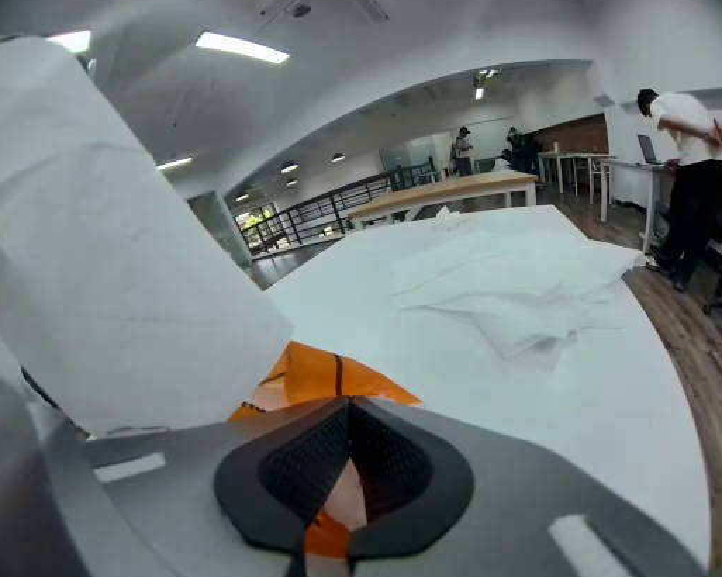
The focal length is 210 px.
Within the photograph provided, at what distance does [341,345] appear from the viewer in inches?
8.00

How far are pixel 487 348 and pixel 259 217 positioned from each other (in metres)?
5.218

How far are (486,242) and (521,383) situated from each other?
0.201 metres

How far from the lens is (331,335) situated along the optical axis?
0.736 ft

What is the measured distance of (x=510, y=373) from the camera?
116mm

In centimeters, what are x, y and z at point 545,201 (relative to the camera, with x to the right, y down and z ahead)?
(266.0, -127.3, 236.4)

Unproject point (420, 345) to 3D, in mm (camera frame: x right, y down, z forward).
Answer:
(49, 47, 169)

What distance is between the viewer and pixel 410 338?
7.11 inches

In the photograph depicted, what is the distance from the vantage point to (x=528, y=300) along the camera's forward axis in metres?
0.143

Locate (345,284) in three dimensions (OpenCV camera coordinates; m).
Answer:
(-0.024, -0.006, 0.334)

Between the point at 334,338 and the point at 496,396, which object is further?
the point at 334,338

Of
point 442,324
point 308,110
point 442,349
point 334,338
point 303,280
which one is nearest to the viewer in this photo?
point 442,349

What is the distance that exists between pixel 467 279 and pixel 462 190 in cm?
108.0

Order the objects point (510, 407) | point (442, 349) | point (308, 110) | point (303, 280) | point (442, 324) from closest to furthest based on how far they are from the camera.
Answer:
point (510, 407) < point (442, 349) < point (442, 324) < point (303, 280) < point (308, 110)

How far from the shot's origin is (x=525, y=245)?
218 millimetres

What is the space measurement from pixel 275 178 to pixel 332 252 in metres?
4.888

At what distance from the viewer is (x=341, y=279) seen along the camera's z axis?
1.182 ft

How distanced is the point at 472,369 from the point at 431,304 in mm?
82

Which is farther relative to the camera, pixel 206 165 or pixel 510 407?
pixel 206 165

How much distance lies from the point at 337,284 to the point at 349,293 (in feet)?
0.171

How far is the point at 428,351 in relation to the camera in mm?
160

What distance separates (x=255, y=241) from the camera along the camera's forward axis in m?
4.526

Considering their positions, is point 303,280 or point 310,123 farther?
point 310,123
